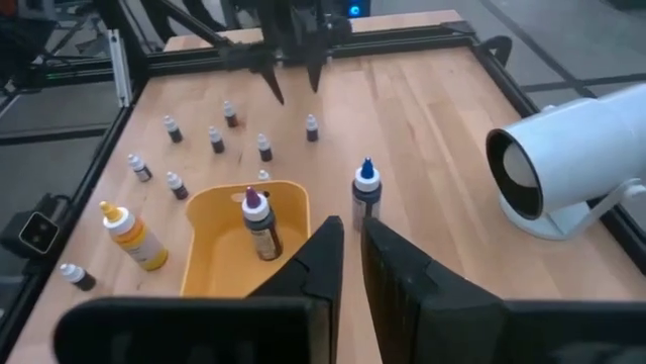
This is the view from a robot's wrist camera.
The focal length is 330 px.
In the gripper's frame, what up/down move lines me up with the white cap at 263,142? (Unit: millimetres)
down: 69

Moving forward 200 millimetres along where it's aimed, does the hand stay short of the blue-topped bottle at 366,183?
yes

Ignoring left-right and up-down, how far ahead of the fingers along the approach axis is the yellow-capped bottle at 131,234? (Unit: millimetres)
221

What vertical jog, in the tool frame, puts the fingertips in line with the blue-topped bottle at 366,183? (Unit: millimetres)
down: 75

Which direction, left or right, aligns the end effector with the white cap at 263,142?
left

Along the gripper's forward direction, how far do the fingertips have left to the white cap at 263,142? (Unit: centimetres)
40.8

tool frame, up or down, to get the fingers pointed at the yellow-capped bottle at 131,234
down

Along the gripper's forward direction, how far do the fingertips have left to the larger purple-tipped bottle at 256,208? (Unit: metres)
0.219

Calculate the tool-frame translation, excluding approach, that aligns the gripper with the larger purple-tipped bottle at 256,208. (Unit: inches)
left: 3.1; down: 3.7

